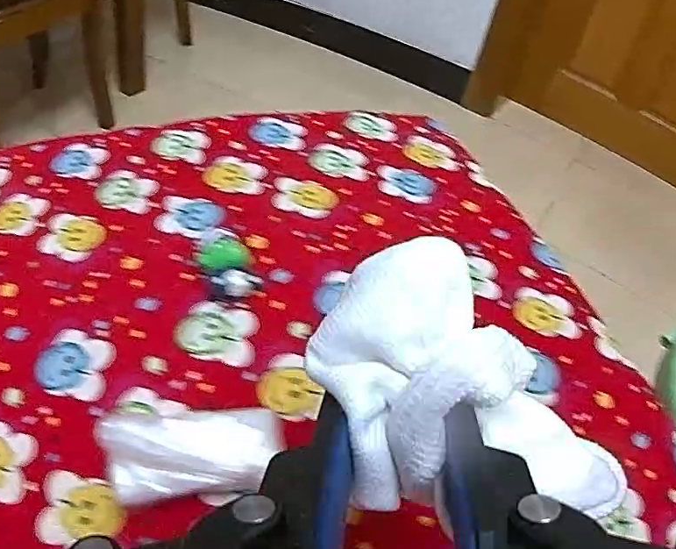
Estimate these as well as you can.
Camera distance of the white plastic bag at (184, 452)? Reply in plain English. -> It's about 18.5 cm away.
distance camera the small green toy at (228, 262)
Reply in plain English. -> It's about 27.3 cm away.
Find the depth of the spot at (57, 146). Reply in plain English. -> I'd say 34.1 cm.
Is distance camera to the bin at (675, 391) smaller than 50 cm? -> Yes
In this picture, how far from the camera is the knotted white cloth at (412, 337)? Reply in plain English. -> Depth: 11.2 cm.
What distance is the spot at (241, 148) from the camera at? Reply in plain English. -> It's about 36.8 cm away.
